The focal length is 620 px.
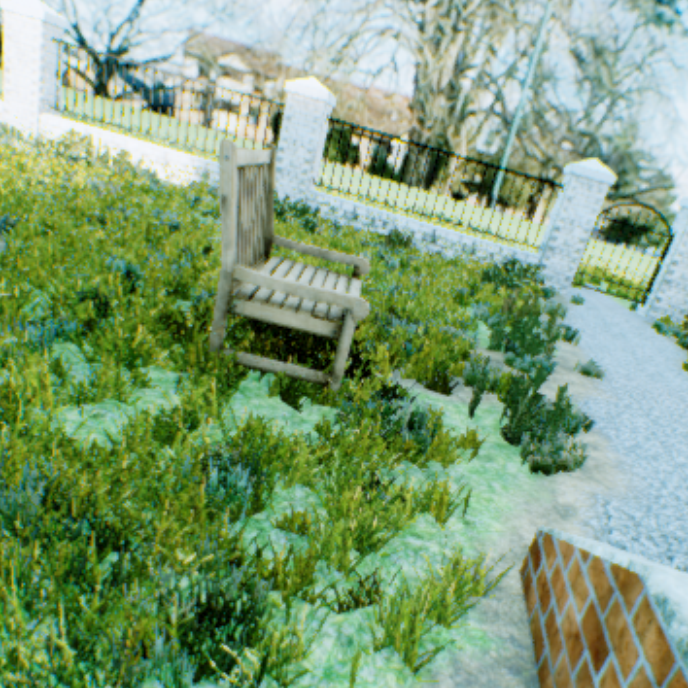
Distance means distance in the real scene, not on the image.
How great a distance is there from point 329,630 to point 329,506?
2.58 feet

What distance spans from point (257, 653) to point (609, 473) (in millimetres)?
3171

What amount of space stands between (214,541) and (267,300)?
2134 millimetres

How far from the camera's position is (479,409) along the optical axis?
4836 mm

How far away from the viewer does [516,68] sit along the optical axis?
204ft

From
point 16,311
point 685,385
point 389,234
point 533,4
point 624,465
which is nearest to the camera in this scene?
point 16,311

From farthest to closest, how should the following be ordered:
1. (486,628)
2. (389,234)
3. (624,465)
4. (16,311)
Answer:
1. (389,234)
2. (624,465)
3. (16,311)
4. (486,628)

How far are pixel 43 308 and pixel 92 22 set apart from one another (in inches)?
2445

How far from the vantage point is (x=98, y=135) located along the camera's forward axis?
13606 mm

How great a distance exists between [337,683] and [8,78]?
14.7 m

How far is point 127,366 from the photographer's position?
3937mm

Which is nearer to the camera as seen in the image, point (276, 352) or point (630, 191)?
point (276, 352)

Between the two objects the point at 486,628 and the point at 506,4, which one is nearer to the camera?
the point at 486,628

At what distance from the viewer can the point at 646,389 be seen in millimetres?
6716

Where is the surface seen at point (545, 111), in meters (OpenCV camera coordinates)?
(19.67, -21.82, 63.20)

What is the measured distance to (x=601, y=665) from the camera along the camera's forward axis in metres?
1.65

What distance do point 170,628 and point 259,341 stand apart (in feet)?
9.47

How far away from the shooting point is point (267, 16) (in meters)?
60.7

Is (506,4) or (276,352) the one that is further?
(506,4)

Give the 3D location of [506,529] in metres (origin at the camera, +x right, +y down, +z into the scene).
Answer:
(0.86, 0.99, 3.11)

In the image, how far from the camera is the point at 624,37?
59686 millimetres

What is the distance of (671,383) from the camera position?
7467 millimetres

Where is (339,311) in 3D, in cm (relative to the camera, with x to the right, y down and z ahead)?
(-2, -18, 425)
